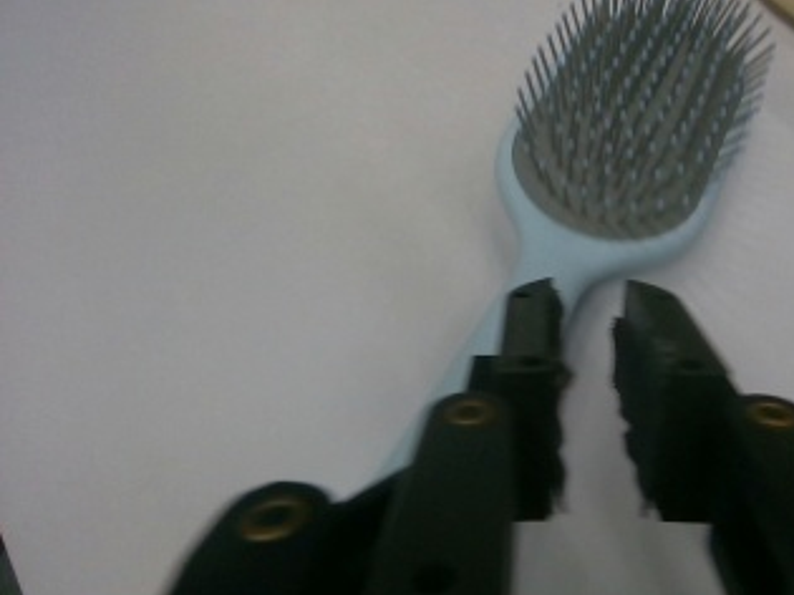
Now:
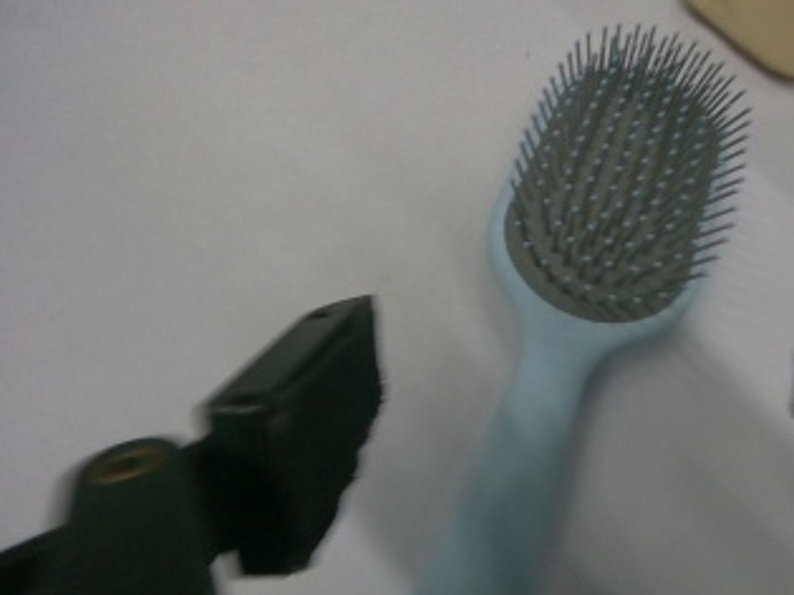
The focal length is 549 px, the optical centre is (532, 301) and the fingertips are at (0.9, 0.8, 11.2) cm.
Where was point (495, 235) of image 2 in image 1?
[503, 154]
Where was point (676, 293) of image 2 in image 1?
[681, 217]
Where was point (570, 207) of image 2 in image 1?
[579, 123]
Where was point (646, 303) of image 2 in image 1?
[647, 223]
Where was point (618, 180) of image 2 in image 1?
[629, 99]
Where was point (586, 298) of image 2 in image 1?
[586, 214]
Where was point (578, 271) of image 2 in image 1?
[580, 185]
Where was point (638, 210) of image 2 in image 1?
[647, 130]
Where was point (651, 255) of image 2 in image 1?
[657, 175]
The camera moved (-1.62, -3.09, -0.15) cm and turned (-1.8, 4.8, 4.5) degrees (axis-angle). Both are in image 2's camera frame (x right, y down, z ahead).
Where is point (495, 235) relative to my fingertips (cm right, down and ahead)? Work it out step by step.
In image 1: (503, 154)
Lens distortion: small
Without the rotation = (503, 154) rotated by (1.8, -4.8, -4.5) degrees = (444, 139)
Disparity in y = 139 - 235 = -96 px
Pixels from centre = 139 - 301 = -162 px
Depth = (focal length * move down - pixels from centre * move ahead) / disparity = (549 * (-3.09) - (-162) * (-0.15)) / (-96) = (-1696.41 - 24.3) / (-96) = -1720.71 / (-96) = 17.9 cm
Right of the camera = (x - centre x) * depth / focal length = (495 - 532) * 17.9 / 549 = -1.2 cm
Down from the camera = (y - centre y) * depth / focal length = (235 - 301) * 17.9 / 549 = -2.2 cm
Offset = (right, down, depth) - fingertips = (-1.2, -2.2, 17.9) - (0.9, 0.8, 11.2) = (-2.1, -3.0, 6.7) cm
Is that point where the fingertips would close? no
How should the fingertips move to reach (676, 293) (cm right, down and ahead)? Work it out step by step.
In image 1: (681, 217)
Lens distortion: small
Without the rotation = (681, 217) rotated by (1.8, -4.8, -4.5) degrees = (626, 191)
Disparity in y = 191 - 293 = -102 px
Pixels from centre = 191 - 301 = -110 px
Depth = (focal length * move down - pixels from centre * move ahead) / disparity = (549 * (-3.09) - (-110) * (-0.15)) / (-102) = (-1696.41 - 16.5) / (-102) = -1712.91 / (-102) = 16.8 cm
Right of the camera = (x - centre x) * depth / focal length = (676 - 532) * 16.8 / 549 = 4.4 cm
Down from the camera = (y - centre y) * depth / focal length = (293 - 301) * 16.8 / 549 = -0.2 cm
Offset = (right, down, depth) - fingertips = (4.4, -0.2, 16.8) - (0.9, 0.8, 11.2) = (3.5, -1.0, 5.6) cm
Is that point where the fingertips would close? no
